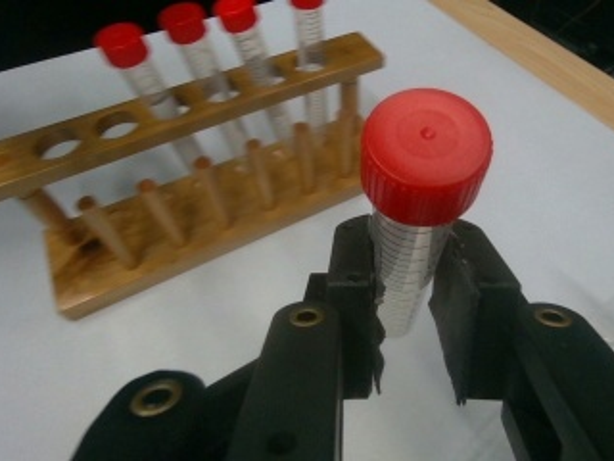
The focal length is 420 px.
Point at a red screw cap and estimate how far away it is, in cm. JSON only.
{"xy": [425, 135], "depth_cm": 5.2}
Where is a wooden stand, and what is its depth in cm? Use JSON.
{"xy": [135, 241], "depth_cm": 26.6}
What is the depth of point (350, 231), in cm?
9.4
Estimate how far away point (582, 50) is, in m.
1.449
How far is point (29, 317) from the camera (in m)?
0.250
